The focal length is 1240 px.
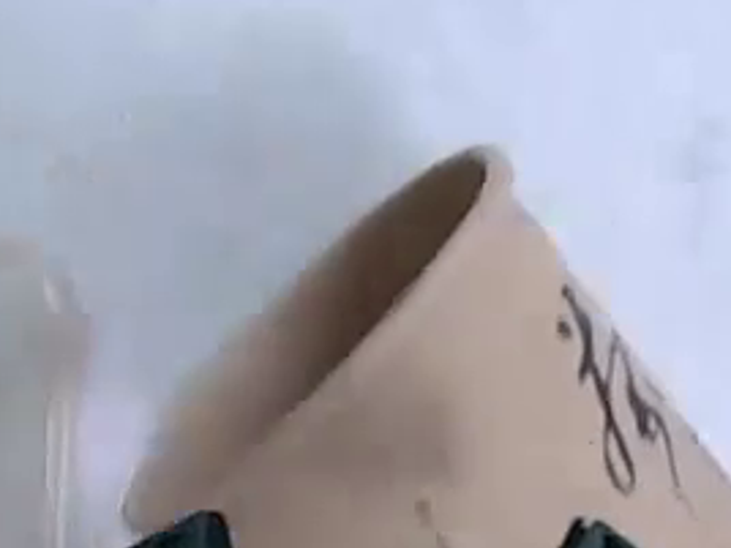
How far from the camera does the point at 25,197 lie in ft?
0.709

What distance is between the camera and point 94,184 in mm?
215

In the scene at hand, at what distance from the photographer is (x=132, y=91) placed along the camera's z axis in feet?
0.699

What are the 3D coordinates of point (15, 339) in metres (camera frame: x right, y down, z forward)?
(-0.063, 0.012, 0.218)

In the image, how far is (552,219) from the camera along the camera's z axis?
21.6 centimetres

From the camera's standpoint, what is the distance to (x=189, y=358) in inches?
8.63

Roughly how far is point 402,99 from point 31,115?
64mm

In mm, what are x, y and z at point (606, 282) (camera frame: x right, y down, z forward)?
(41, 2, 217)

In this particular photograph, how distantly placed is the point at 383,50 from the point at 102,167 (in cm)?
5.2

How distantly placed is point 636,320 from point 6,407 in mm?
112

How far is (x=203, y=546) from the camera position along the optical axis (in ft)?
0.407

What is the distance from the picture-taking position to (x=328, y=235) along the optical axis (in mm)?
216

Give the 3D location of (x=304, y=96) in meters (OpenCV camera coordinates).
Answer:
(-0.011, -0.030, 0.213)

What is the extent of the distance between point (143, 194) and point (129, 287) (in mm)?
17

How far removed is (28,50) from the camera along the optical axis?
0.696 feet

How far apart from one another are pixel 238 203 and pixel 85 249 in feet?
0.094

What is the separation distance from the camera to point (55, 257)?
21.8 centimetres
